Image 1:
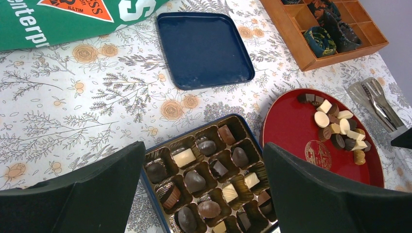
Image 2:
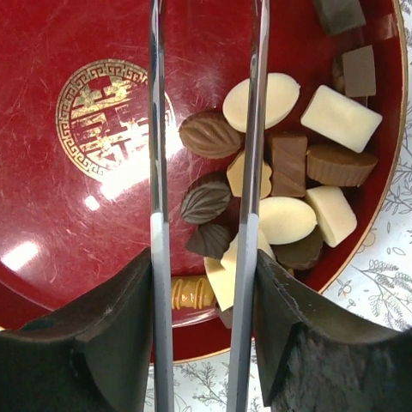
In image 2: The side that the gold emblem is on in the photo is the left.
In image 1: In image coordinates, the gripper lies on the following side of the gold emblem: left.
